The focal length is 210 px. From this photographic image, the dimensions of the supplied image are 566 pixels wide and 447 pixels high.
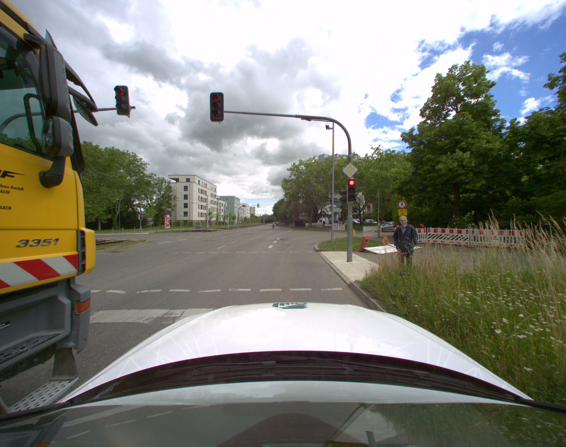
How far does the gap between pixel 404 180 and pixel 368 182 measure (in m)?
20.1

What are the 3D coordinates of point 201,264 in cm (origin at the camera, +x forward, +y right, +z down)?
(791, -320, 156)

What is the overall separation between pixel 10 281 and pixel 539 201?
55.0 ft

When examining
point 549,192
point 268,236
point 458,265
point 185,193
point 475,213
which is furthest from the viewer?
point 185,193

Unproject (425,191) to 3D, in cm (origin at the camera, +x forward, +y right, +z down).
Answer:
(1861, 1220, -264)

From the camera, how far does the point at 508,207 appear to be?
467 inches

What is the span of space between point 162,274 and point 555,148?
1892cm

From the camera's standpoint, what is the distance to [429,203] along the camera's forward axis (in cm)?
1912

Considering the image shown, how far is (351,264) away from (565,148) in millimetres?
13419

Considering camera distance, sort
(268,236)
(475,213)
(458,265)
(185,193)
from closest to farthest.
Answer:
1. (458,265)
2. (475,213)
3. (268,236)
4. (185,193)

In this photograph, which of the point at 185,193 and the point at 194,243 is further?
the point at 185,193

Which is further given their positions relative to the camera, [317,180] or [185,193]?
[185,193]

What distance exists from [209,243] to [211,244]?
1780 millimetres

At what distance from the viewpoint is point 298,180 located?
45.8 metres

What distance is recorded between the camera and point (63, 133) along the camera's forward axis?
137 cm

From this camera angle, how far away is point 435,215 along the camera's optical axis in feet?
52.8

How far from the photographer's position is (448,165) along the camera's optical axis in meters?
12.2

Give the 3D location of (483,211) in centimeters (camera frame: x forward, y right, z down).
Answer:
(1740, 1617, -86)

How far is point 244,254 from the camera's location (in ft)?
33.7

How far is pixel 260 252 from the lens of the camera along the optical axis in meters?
10.8

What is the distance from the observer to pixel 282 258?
898 centimetres

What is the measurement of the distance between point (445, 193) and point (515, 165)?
13.2 ft

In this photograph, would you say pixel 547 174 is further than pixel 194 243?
No
